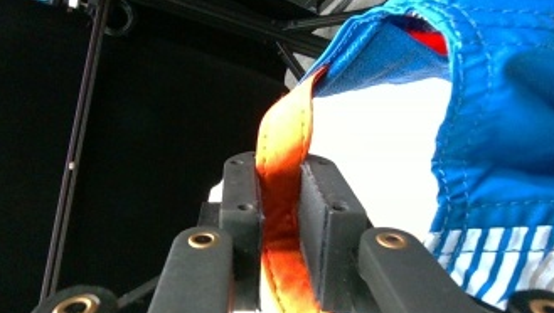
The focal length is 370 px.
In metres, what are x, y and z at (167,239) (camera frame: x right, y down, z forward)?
(-0.386, 0.293, 1.256)

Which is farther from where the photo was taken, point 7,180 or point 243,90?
point 243,90

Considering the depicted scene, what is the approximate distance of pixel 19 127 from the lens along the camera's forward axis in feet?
3.565

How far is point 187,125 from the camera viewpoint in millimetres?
1408

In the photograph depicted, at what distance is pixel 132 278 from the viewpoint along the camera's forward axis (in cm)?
116.1

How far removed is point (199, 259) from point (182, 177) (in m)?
1.321

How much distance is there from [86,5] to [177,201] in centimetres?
78.4

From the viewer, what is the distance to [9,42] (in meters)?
1.128

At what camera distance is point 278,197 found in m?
0.125

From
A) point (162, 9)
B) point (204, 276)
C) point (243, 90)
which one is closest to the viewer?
point (204, 276)

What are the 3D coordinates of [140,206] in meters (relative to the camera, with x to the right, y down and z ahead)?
(-0.475, 0.173, 1.234)

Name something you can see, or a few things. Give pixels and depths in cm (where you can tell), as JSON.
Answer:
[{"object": "orange strap", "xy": [285, 211], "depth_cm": 12.6}, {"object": "blue cloth bag", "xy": [514, 100]}]

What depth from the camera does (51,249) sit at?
1.050 meters

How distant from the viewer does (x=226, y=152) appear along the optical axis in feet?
4.818

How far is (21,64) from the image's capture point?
1131 mm

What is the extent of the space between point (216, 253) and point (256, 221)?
0.014m

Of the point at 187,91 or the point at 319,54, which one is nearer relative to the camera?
the point at 187,91

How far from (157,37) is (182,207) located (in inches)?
27.06
